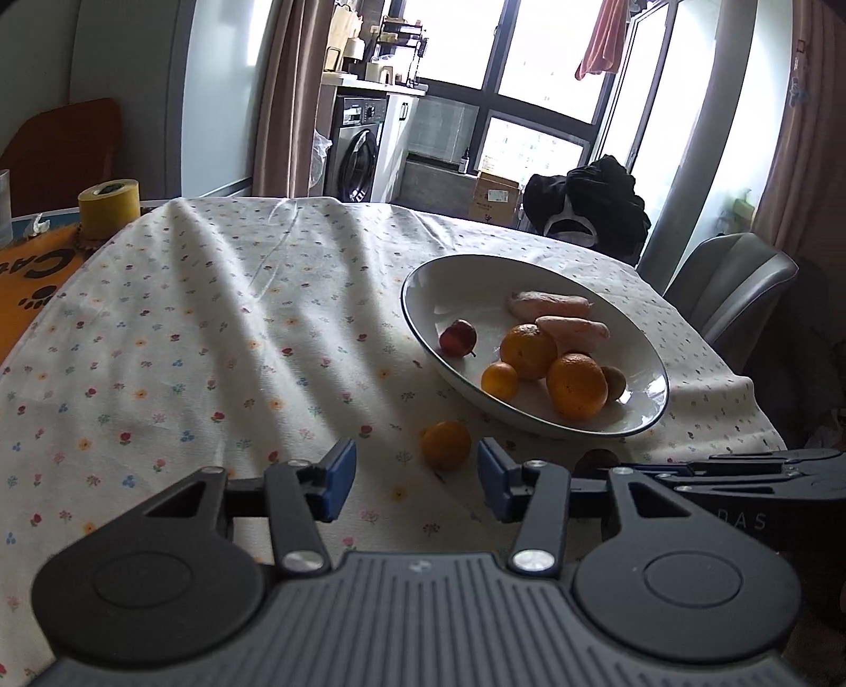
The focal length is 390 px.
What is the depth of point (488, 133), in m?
2.471
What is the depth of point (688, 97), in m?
1.049
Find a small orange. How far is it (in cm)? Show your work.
Location: (446, 445)
Opposite edges: (446, 420), (446, 472)
Size in pixels = 472 - 420 = 52 px
True size ≈ 2.6 cm
Depth = focal length × true size / size in pixels = 390 × 2.6 / 52 = 19.5 cm
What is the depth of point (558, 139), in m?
2.364
